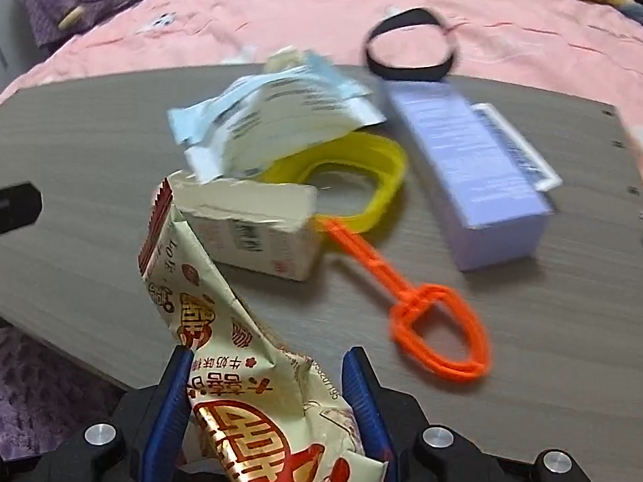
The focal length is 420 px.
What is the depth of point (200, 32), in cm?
70.1
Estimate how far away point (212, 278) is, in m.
0.11
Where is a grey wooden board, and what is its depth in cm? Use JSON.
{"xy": [575, 380], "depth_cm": 13.5}
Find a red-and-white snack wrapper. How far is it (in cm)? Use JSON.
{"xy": [282, 430], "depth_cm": 9.9}
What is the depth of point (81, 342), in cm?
20.2
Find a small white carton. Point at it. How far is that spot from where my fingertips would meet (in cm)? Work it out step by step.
Where the fingertips would meet: at (272, 368), depth ~ 12.9 cm
Small white carton: at (252, 225), depth ~ 18.2 cm
Forward = object depth - fingertip depth = 18.2 - 12.9 = 5.3 cm
Right of the fingertips ~ -0.8 cm
Down from the fingertips ~ -4.9 cm
Distance = sqrt(forward**2 + right**2 + down**2) = sqrt(5.3**2 + (-0.8)**2 + (-4.9)**2) = 7.3 cm
